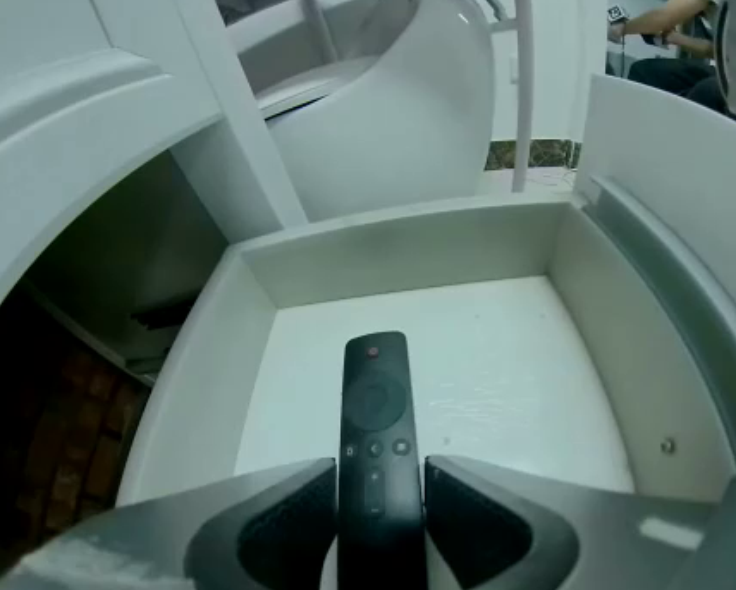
Prompt: Distance from the spot at pixel (241,109) to the black remote near (377,387)?
Response: About 17.4 cm.

Prompt: What's the 3D distance the spot at pixel (478,141) to the spot at pixel (391,83)?
Response: It comes to 22.9 cm.

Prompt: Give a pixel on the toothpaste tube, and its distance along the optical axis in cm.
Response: There isn't a toothpaste tube in this view.

Prompt: Give me the depth of the spot at pixel (410,83).
Response: That's 37.8 cm.

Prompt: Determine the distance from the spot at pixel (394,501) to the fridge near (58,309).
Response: The camera can't see the fridge from here.

